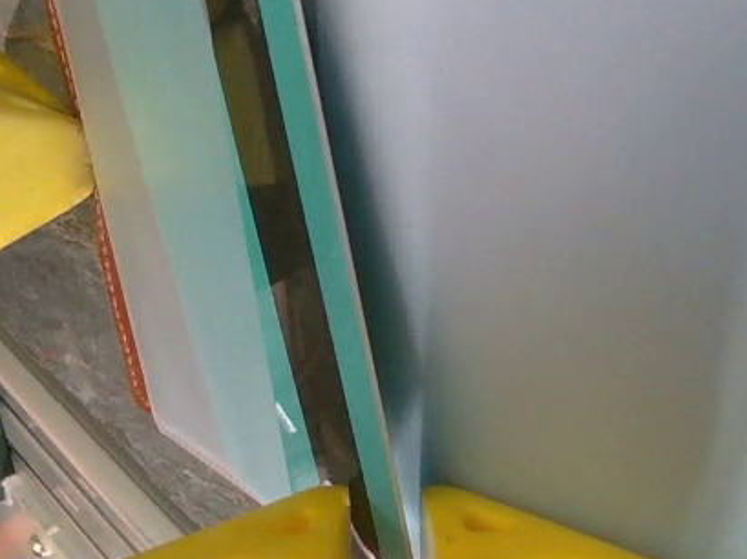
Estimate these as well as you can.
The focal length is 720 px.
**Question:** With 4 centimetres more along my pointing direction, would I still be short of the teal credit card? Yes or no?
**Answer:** No.

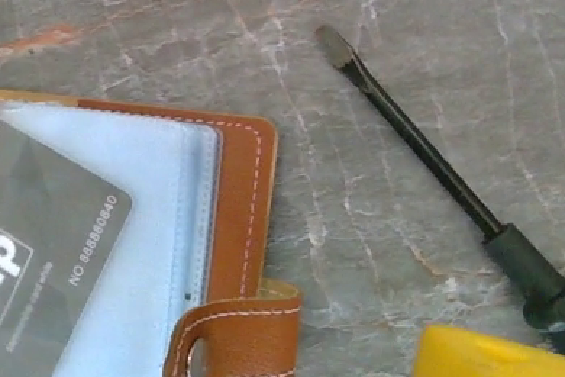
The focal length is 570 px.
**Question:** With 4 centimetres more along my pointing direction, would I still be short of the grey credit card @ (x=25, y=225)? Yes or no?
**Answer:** Yes.

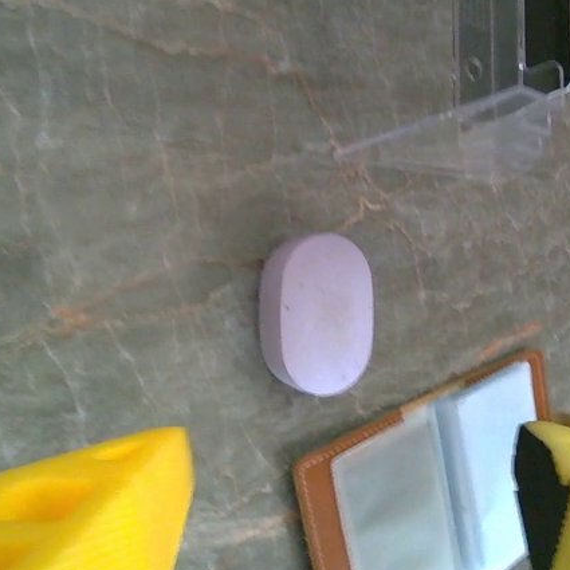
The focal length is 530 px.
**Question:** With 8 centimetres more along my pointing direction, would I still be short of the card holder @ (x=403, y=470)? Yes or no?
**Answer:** Yes.

